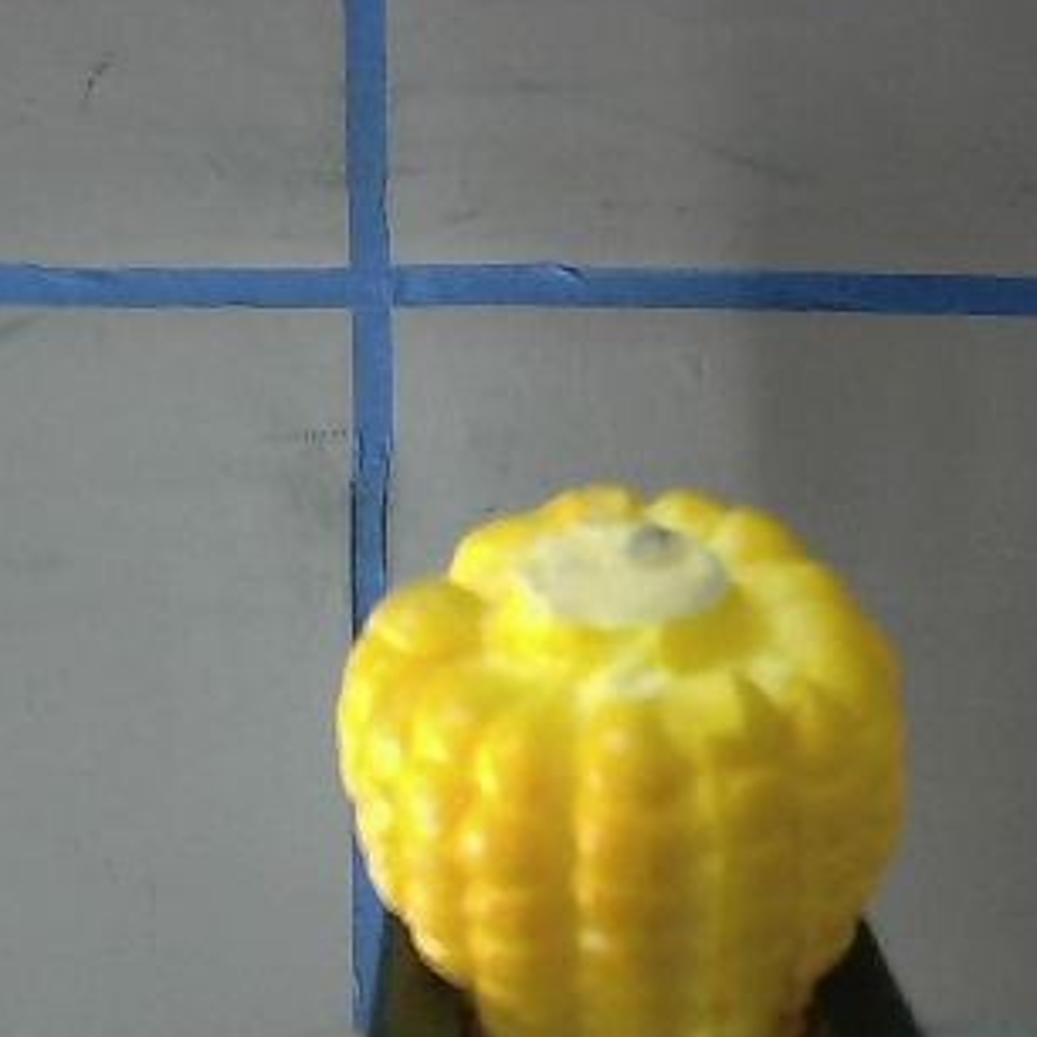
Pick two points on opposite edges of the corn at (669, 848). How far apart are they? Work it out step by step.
True size ≈ 4.4 cm
Opposite edges: (364, 848), (889, 848)
Apparent size = 889 − 364 = 525 px
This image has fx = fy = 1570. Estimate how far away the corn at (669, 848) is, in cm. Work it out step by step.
Distance = focal length × true size ÷ apparent size = 1570 × 4.4 ÷ 525 = 13.2 cm
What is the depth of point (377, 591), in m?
0.408
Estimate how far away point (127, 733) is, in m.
0.422
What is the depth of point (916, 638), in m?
0.397
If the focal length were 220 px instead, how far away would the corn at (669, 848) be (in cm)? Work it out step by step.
Distance = focal length × true size ÷ apparent size = 220 × 4.4 ÷ 525 = 1.8 cm
